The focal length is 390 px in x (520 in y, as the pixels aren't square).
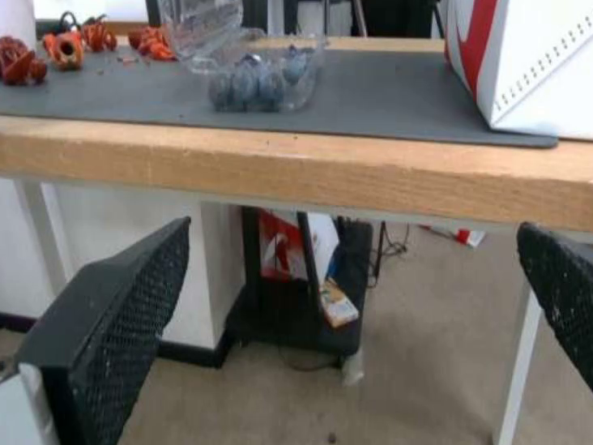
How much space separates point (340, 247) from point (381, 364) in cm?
42.3

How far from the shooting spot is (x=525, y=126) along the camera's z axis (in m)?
0.230

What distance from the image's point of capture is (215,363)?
1.239 m

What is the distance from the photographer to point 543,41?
0.216 m

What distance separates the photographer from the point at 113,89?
1.233 feet

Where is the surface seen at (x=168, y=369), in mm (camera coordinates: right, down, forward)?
(-396, 342, 1249)

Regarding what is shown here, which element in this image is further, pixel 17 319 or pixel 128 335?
pixel 17 319

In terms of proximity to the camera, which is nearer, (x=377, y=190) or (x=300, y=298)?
(x=377, y=190)

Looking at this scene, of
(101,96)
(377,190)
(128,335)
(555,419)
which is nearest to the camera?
(128,335)

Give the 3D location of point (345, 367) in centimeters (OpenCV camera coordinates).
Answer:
(15.0, 33.3, 119.8)

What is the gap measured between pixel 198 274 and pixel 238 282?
0.712ft

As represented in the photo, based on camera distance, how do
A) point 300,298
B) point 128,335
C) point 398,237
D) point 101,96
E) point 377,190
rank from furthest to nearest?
point 398,237
point 300,298
point 101,96
point 377,190
point 128,335

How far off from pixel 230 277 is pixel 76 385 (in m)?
1.241

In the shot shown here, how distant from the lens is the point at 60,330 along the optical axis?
3.09 inches

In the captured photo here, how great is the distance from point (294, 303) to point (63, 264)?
714 mm

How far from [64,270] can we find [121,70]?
91.7 centimetres

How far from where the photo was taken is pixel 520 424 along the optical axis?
3.410 feet

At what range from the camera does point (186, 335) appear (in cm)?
124.9

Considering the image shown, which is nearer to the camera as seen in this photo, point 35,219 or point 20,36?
point 20,36

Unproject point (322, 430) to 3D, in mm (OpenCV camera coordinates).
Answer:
(70, 419, 1062)

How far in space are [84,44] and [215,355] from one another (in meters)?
0.794

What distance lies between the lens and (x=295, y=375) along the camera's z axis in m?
1.205

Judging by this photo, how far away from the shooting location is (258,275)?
1.312m
